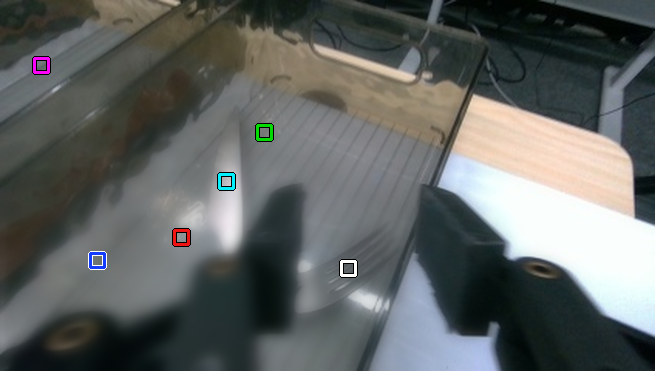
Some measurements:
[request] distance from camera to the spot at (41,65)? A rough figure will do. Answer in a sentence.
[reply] The camera sees the spot at (41,65) at a depth of 282 millimeters.
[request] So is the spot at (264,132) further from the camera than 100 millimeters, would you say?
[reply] yes
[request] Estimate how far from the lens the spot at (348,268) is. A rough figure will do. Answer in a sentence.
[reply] The estimated depth of the spot at (348,268) from the camera is 186 millimeters.
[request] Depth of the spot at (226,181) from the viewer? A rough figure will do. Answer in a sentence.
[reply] Looking through the camera, the spot at (226,181) is about 215 millimeters away.
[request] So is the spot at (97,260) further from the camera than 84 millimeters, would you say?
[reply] yes
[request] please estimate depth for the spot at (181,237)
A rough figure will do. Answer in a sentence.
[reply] As far as I can tell, the spot at (181,237) is 196 millimeters from the camera.
